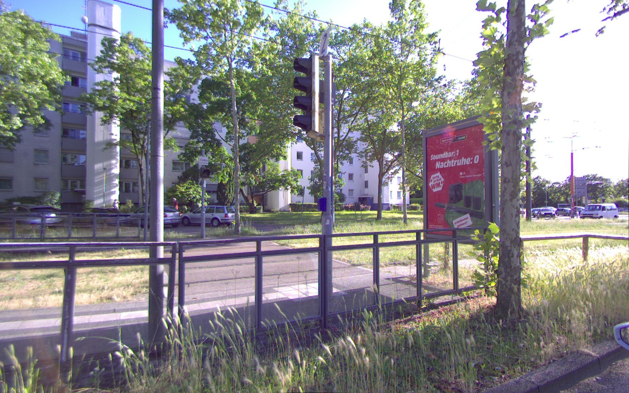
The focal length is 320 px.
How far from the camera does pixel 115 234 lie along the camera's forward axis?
11742 mm

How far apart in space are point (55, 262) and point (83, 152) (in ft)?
118

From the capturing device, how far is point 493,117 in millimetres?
3887

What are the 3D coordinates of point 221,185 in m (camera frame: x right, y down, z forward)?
(-11.83, -1.54, 39.95)

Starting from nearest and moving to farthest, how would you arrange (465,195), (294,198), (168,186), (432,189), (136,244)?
(465,195) → (432,189) → (136,244) → (168,186) → (294,198)

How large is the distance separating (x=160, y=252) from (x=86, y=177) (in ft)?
98.6

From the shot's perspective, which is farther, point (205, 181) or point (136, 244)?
point (205, 181)

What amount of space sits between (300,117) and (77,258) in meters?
6.88

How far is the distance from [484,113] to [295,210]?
3562 cm

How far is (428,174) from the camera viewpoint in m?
5.91

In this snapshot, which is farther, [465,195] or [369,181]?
[369,181]

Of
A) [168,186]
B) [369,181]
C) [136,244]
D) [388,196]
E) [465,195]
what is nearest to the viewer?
[465,195]

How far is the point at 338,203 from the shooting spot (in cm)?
4937

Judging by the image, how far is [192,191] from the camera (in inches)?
1467

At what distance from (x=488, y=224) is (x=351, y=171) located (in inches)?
2134

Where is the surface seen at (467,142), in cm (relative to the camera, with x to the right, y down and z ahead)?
(244, -87, 523)

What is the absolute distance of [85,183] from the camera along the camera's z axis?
32.4 meters

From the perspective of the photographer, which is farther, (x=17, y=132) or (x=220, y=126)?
(x=220, y=126)

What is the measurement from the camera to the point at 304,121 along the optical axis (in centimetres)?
457

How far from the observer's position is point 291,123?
186 inches

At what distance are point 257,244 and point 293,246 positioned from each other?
142 centimetres

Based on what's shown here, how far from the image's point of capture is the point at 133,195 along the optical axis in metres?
38.1

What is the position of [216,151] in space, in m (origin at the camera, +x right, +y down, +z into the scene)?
(-10.33, -4.64, 33.17)
